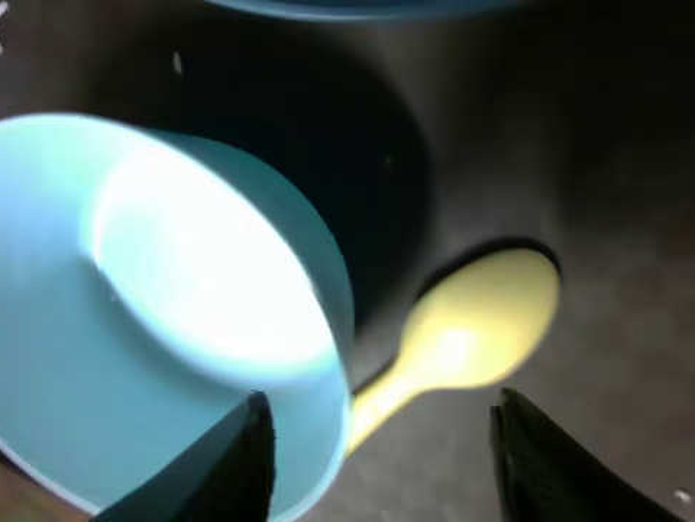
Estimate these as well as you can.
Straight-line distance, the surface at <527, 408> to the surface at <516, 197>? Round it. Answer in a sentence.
I get 6 cm.
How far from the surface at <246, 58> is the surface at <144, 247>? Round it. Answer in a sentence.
It comes to 7 cm.
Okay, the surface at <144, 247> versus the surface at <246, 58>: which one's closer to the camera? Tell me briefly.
Closer: the surface at <246, 58>
